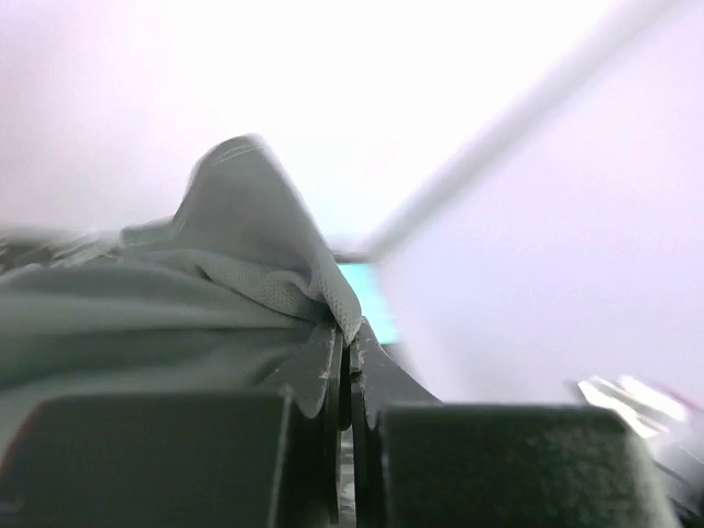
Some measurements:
How do the spot at (x=309, y=83) and the spot at (x=616, y=52) compare, which is closer to the camera? Use a full sentence. Answer: The nearer to the camera, of the spot at (x=309, y=83) and the spot at (x=616, y=52), is the spot at (x=309, y=83).
which is deeper the spot at (x=237, y=72) or the spot at (x=669, y=336)
Use a full sentence. Answer: Seen from the camera, of the spot at (x=237, y=72) and the spot at (x=669, y=336) the further one is the spot at (x=669, y=336).
Distance between the spot at (x=188, y=125) and the spot at (x=237, y=72) please
Use a full sentence. Answer: The direct distance between the spot at (x=188, y=125) and the spot at (x=237, y=72) works out to 10.1 centimeters.
